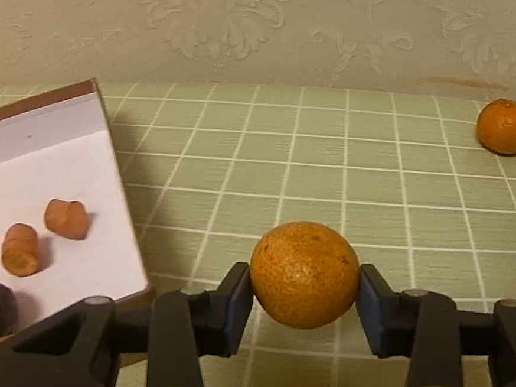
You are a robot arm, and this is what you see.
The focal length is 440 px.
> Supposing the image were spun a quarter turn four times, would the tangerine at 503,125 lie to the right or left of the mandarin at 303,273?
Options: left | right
right
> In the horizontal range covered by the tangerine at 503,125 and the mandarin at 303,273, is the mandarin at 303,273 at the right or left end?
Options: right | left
left
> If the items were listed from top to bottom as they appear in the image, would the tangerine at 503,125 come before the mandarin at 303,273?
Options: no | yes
yes
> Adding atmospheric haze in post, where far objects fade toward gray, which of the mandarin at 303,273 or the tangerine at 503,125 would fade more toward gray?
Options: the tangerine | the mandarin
the tangerine
